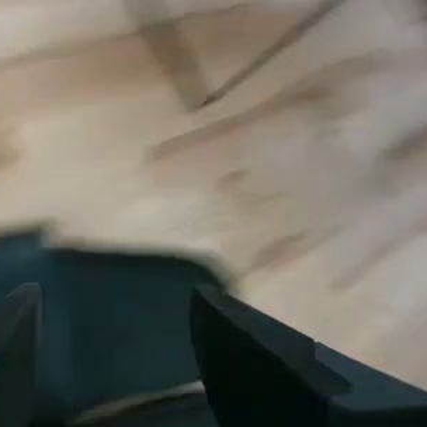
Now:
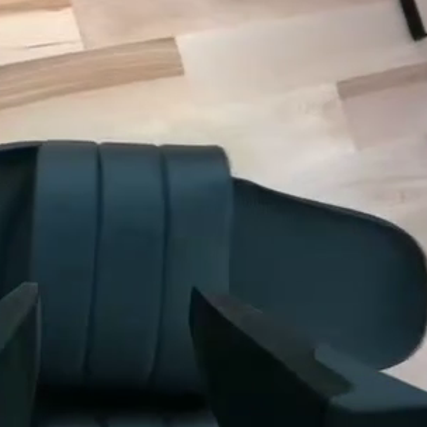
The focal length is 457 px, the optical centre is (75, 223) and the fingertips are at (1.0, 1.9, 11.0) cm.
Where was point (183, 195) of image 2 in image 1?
[12, 271]
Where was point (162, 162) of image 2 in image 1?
out of view
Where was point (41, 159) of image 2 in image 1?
out of view
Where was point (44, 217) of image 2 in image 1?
out of view
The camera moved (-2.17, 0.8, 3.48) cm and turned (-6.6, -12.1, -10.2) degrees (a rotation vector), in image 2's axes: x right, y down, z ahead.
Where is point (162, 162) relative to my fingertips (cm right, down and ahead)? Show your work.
In image 1: out of view, so can't triangulate
Depth by eye ≈ 17.8 cm
Right of the camera = (x - centre x) × depth / focal length = (162 - 75) × 17.8 / 457 = 3.4 cm
Down from the camera = (y - centre y) × depth / focal length = (162 - 223) × 17.8 / 457 = -2.4 cm
Offset = (right, down, depth) - fingertips = (3.4, -2.4, 17.8) - (1.0, 1.9, 11.0) = (2.4, -4.3, 6.8) cm
Would the fingertips close on that exact spot? no
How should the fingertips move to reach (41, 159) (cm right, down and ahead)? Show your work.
In image 1: out of view, so can't triangulate
Depth by eye ≈ 17.5 cm
Right of the camera = (x - centre x) × depth / focal length = (41 - 75) × 17.5 / 457 = -1.3 cm
Down from the camera = (y - centre y) × depth / focal length = (159 - 223) × 17.5 / 457 = -2.5 cm
Offset = (right, down, depth) - fingertips = (-1.3, -2.5, 17.5) - (1.0, 1.9, 11.0) = (-2.3, -4.4, 6.5) cm
Would the fingertips close on that exact spot? no
